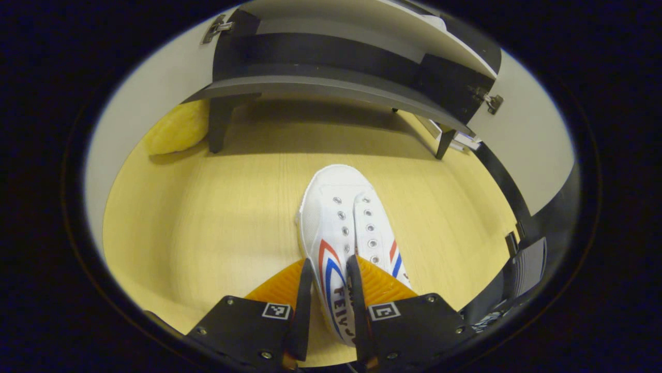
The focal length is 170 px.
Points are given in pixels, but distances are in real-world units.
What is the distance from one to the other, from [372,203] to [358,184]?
0.104 ft

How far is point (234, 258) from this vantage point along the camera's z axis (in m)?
0.138

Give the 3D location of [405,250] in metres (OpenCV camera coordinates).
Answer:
(0.097, 0.092, 0.182)

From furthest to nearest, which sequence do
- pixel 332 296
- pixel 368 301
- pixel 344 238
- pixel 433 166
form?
pixel 433 166 → pixel 344 238 → pixel 332 296 → pixel 368 301

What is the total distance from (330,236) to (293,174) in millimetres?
115

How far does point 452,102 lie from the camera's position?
265 millimetres

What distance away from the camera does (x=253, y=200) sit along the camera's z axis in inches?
7.24

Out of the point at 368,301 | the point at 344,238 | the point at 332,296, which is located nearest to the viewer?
the point at 368,301

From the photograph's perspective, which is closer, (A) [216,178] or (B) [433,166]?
(A) [216,178]

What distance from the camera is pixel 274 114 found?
30.2 cm

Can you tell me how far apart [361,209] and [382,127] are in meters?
0.284

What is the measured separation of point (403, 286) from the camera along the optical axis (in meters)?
0.082

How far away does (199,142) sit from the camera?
0.704ft

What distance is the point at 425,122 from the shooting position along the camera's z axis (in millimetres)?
435

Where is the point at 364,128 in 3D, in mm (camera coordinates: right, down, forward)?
(73, -145, 332)

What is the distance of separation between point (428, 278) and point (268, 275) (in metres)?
0.200

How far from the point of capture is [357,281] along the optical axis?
0.310 ft

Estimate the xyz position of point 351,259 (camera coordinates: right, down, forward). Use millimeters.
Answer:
(18, 69, 127)

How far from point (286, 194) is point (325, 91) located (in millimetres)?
144

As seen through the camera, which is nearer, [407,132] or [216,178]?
[216,178]

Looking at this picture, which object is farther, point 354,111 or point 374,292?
point 354,111

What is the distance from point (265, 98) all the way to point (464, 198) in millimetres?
556

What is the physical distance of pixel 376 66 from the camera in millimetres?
316
